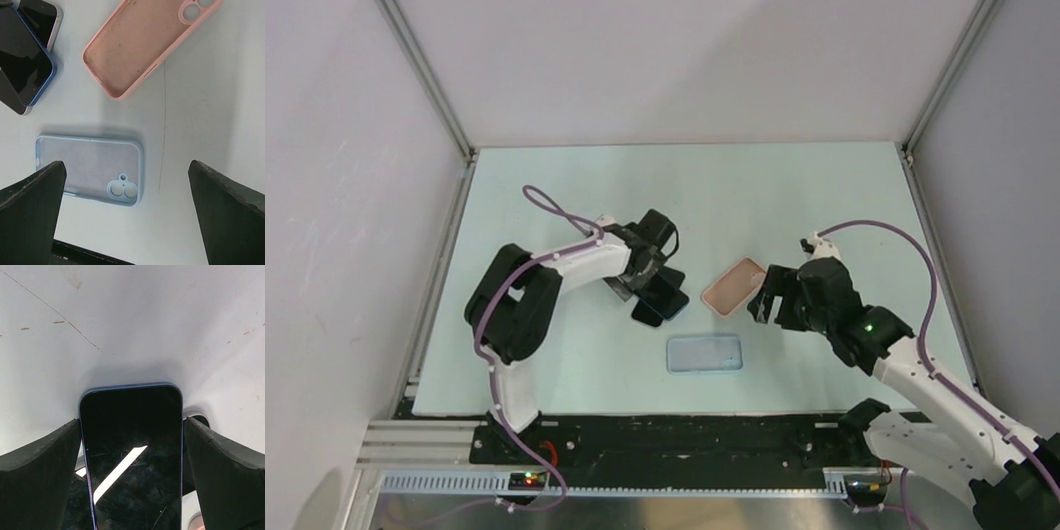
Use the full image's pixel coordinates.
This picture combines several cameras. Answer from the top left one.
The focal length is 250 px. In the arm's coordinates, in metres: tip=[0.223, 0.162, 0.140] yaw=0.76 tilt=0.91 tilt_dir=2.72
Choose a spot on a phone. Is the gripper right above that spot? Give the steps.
Phone: pixel (23, 58)
Going straight down, the gripper lands at: (180, 146)
Offset right in the picture ≈ -0.191 m
Offset up in the picture ≈ 0.105 m
Picture right, in the arm's axes = (cos(yaw), sin(yaw)) = (cos(0.76), sin(0.76)) = (0.725, 0.689)
Picture up, in the arm's axes = (-sin(yaw), cos(yaw)) = (-0.689, 0.725)
Move = offset right × picture right + offset up × picture up = -0.191 × (0.725, 0.689) + 0.105 × (-0.689, 0.725) = (-0.211, -0.055) m
Target = tip + move = (0.223, 0.162) + (-0.211, -0.055) = (0.012, 0.107) m
Length of the move = √((-0.211)² + (-0.055)²) = 0.218 m
Lined up (within 0.02 m)? 0.218 ≥ 0.02, so no
